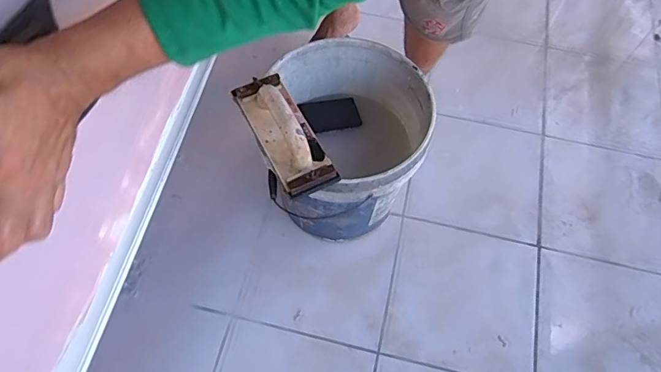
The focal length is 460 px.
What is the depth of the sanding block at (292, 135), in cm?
72.1
